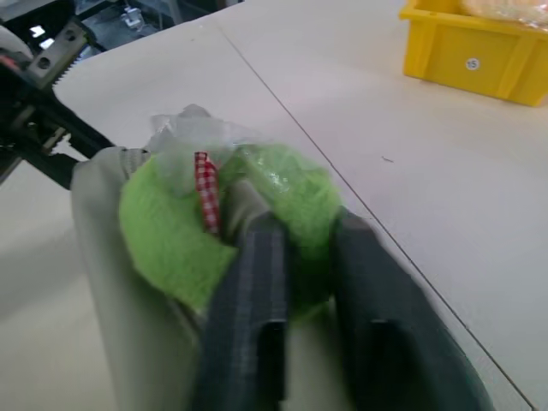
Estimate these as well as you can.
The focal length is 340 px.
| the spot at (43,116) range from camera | 174 millimetres |
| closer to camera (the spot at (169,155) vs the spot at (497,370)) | the spot at (169,155) |
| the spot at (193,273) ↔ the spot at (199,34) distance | 587 millimetres |
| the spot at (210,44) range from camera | 549 millimetres |
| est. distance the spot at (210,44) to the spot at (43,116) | 433 millimetres |
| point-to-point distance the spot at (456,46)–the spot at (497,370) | 305 millimetres |
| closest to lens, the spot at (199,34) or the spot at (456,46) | the spot at (456,46) |
